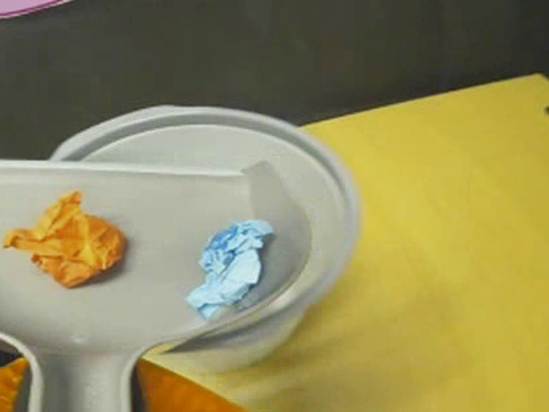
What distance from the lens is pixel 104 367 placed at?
10.7 centimetres

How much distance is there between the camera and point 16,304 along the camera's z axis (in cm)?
13.7

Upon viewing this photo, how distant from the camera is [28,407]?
0.082 metres

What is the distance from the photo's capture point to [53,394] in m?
0.094

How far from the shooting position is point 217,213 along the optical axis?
196 mm

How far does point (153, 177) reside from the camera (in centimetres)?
19.3

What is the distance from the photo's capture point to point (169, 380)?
0.115 meters

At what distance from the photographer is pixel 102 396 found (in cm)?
10.0

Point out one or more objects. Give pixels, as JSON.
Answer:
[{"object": "orange paper ball", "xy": [66, 239]}, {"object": "white garbage bin", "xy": [321, 229]}, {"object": "blue paper ball", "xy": [230, 264]}]
